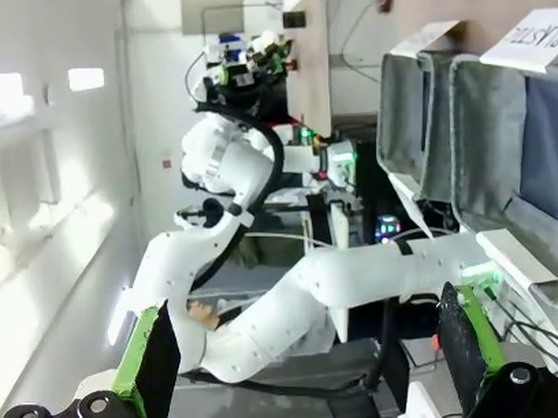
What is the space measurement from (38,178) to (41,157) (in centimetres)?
17.3

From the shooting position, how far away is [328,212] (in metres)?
2.21

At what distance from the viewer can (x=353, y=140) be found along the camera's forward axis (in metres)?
2.03

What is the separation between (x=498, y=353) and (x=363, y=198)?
2.06 m

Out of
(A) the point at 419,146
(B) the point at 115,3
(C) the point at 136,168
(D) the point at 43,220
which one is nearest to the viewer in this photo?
(A) the point at 419,146

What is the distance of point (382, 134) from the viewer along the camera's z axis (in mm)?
946

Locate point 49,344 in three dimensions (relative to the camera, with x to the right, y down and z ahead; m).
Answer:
(-1.499, 0.900, 2.954)

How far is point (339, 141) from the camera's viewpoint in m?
2.03

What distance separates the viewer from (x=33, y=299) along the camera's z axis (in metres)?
2.75

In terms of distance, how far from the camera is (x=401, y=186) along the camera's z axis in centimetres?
81.2

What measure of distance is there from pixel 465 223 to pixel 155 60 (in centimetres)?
561.5

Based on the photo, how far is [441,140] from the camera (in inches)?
26.77

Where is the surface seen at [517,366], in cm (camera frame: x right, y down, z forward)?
(5.2, 3.5, 9.8)

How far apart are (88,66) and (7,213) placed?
2.23 meters

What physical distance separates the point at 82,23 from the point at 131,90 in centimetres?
155.2

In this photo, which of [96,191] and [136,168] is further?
[136,168]

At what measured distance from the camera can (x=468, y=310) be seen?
124 mm

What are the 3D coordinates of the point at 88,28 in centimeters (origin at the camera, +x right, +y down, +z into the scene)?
(-183.2, -171.8, 431.1)

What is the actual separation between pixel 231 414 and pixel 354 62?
266.8cm

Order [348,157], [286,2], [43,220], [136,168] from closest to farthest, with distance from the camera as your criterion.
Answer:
[348,157]
[286,2]
[43,220]
[136,168]

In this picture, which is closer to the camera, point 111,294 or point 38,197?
point 38,197

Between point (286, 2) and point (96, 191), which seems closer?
point (286, 2)

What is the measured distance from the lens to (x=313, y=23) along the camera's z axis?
1993 millimetres
